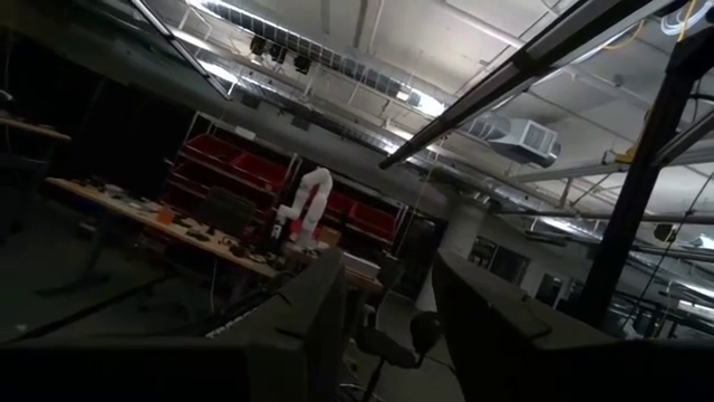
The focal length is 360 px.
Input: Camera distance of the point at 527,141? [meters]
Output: 3.389 m
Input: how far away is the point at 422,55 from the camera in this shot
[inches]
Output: 136.7 in
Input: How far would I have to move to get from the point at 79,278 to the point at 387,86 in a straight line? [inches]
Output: 128.8 in
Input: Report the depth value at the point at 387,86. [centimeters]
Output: 374.4 cm
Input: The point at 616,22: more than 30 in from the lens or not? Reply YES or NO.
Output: YES
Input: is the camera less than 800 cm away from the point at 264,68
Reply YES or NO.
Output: YES
